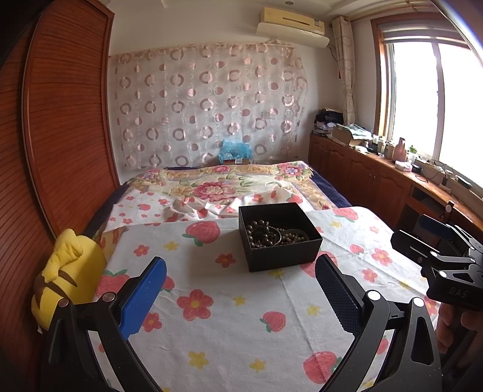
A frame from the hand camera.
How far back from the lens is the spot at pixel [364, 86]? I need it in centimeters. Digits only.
144.5
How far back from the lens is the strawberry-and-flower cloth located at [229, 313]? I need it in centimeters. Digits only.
23.4
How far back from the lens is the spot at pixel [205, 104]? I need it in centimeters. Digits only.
180.5
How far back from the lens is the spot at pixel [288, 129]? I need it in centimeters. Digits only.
207.0
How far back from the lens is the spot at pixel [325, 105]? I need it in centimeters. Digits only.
197.7
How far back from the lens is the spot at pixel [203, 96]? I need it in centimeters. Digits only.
175.4
